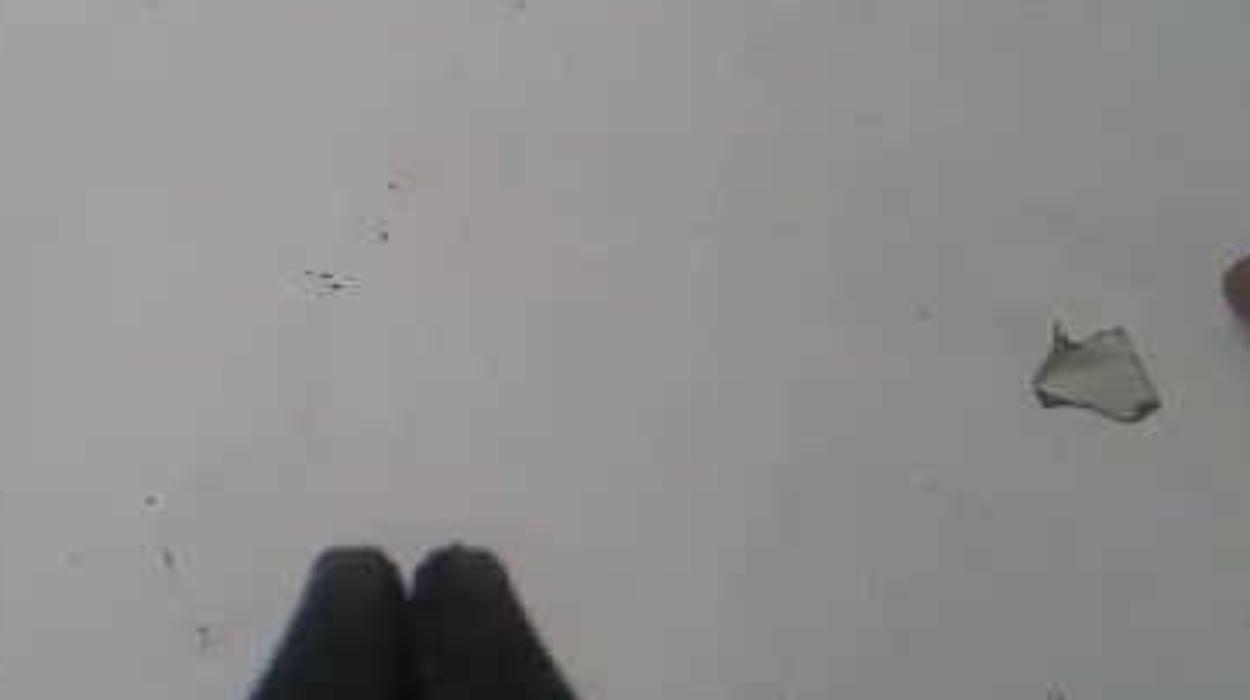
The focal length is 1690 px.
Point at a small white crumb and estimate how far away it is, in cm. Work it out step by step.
Position in the image: (1100, 375)
Endpoints: (1035, 374), (1148, 374)
Size in pixels = 1148 - 1035 = 113 px
Physical size ≈ 2.0 cm
Distance = focal length · physical size / size in pixels = 1690 · 2.0 / 113 = 29.9 cm
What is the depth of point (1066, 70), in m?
0.37
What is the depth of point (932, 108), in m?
0.37
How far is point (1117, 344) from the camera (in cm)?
31.5
